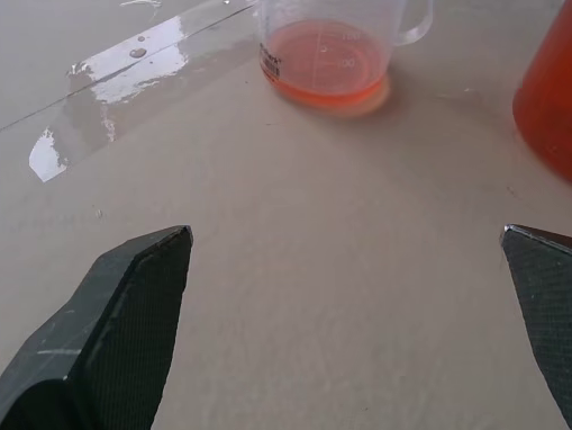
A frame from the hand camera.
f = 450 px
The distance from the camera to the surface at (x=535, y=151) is 20.7 centimeters.
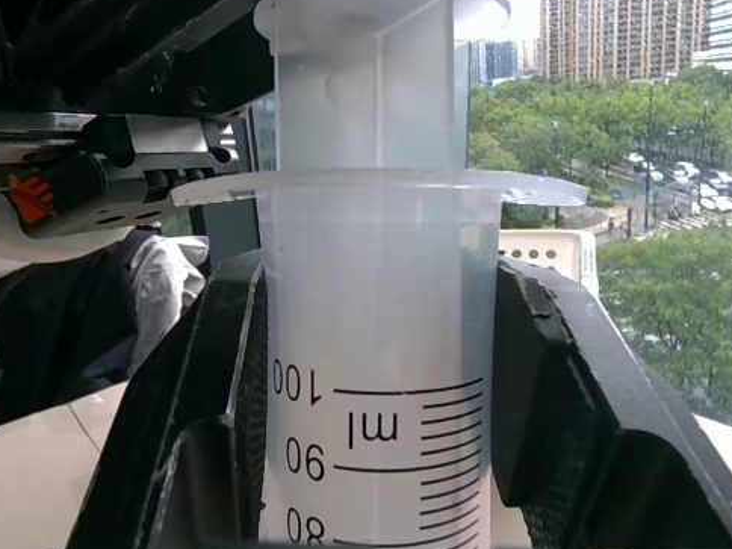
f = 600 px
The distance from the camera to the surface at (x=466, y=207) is 8.1 centimeters.
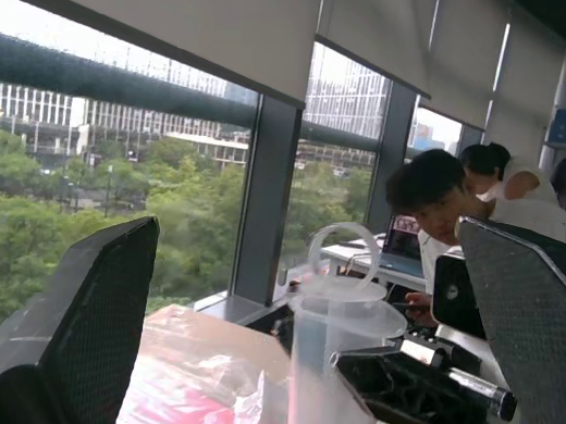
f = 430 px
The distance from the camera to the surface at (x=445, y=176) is 102.7 centimeters.
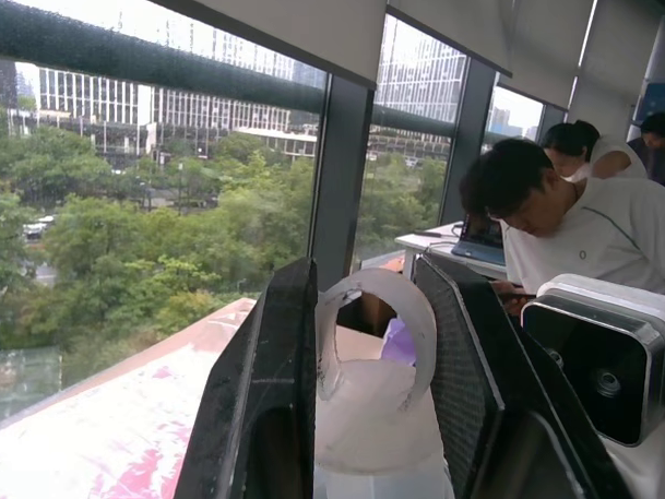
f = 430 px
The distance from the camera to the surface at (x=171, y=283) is 108.4 centimeters.
